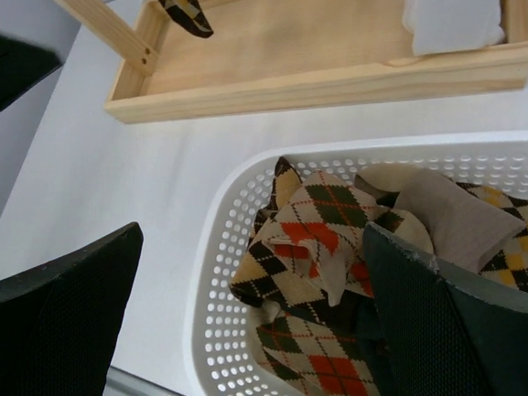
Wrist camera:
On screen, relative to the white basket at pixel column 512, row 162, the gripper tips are lower.
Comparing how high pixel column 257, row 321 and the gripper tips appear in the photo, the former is lower.
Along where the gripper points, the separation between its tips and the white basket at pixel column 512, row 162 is 92 millimeters.
